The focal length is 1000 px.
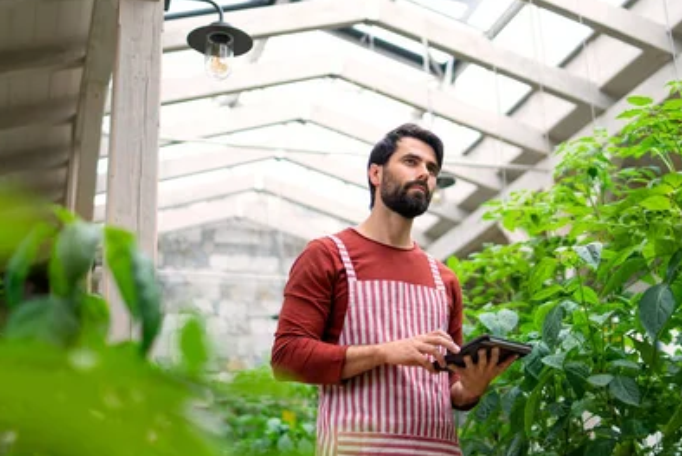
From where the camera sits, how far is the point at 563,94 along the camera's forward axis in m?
7.67

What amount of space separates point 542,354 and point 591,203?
3.12 feet

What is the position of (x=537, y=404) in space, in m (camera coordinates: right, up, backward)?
(0.43, -0.39, -2.20)

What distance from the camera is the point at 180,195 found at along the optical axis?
1192 cm

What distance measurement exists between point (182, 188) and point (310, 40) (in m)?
3.30

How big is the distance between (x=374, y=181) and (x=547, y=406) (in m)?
0.67

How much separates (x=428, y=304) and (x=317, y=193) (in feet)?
33.5

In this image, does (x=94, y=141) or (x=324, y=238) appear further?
(x=94, y=141)

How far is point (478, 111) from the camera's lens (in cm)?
872

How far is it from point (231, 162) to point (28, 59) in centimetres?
469

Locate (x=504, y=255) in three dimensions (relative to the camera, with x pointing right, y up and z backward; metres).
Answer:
(0.55, -0.09, -3.38)

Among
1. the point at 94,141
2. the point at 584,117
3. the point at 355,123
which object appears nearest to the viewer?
the point at 94,141

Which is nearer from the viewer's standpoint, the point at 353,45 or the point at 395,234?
the point at 395,234

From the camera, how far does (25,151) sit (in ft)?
26.4

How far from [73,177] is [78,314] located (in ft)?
24.3

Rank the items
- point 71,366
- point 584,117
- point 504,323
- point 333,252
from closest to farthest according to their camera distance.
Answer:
1. point 71,366
2. point 333,252
3. point 504,323
4. point 584,117

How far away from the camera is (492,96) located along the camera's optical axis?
9040mm

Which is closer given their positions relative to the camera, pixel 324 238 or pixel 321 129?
pixel 324 238

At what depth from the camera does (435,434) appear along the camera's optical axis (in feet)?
6.14

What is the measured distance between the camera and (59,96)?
731cm

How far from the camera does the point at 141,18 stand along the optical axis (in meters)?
4.01

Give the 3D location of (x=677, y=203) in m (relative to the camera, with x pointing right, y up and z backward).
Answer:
(0.68, 0.05, -2.02)

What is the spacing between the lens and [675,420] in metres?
1.96
